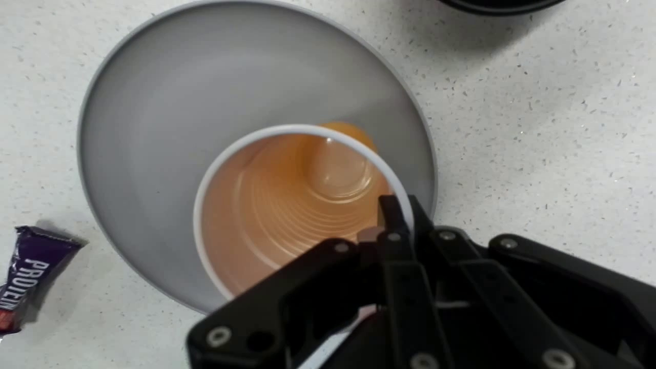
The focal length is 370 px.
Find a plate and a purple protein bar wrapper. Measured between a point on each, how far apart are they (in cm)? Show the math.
Plate: pixel (231, 68), depth ≈ 25.5 cm
Purple protein bar wrapper: pixel (44, 250), depth ≈ 31.1 cm
Offset in the image plane ≈ 21.7 cm
Depth offset = 31.1 − 25.5 = 5.6 cm
Total distance = √(offset in the image plane² + depth offset²) = √(21.7² + 5.6²) = 22.4 cm
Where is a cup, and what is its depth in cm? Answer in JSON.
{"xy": [294, 182], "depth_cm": 23.7}
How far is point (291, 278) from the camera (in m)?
0.104
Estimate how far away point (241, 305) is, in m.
0.094
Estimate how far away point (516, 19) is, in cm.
23.5
